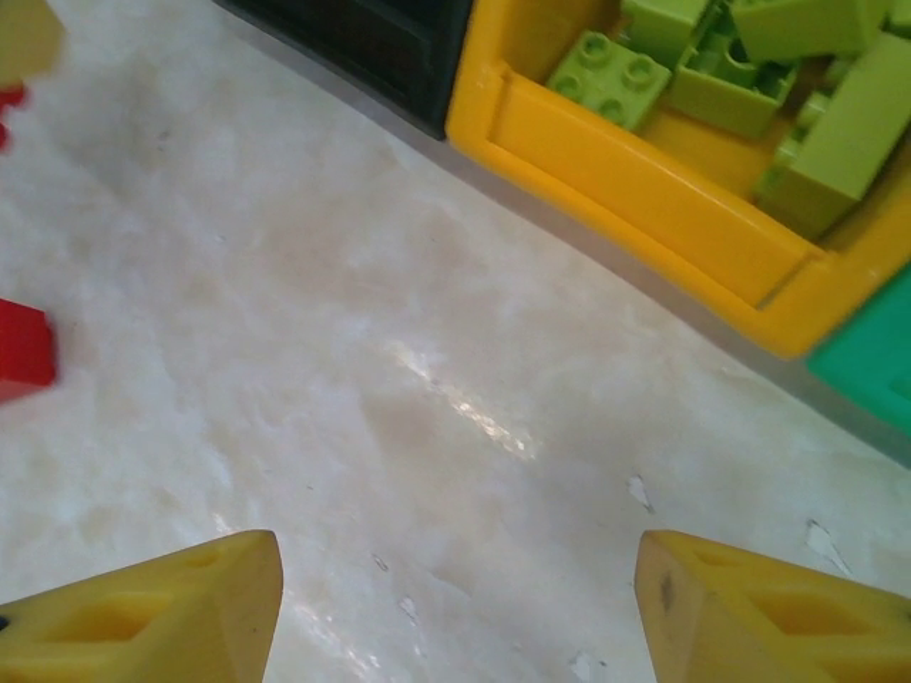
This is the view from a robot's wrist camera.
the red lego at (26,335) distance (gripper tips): 20.9cm.
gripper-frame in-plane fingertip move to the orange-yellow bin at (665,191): 5.5cm to the right, 4.6cm up.
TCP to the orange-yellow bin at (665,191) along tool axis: 8.1cm.
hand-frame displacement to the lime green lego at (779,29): 9.0cm to the right, 8.5cm up, 10.8cm forward.
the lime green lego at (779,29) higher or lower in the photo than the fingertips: Higher.
